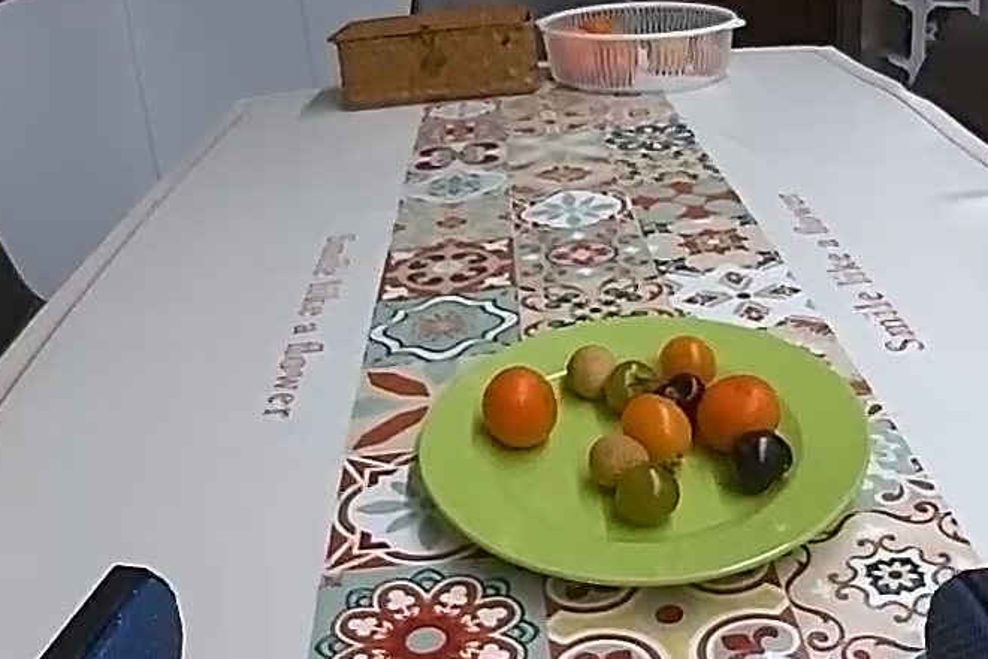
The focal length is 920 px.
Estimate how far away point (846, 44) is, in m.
2.380
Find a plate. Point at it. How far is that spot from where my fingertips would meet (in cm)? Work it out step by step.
Where the fingertips would meet: pixel (551, 554), depth ~ 13.1 cm
Plate: pixel (534, 510), depth ~ 41.6 cm
Forward = object depth - fingertip depth = 41.6 - 13.1 = 28.5 cm
Right of the fingertips ~ -0.8 cm
Down from the fingertips ~ 5.5 cm
Distance = sqrt(forward**2 + right**2 + down**2) = sqrt(28.5**2 + (-0.8)**2 + 5.5**2) = 29.0 cm
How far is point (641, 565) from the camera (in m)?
0.363
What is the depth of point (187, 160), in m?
1.024
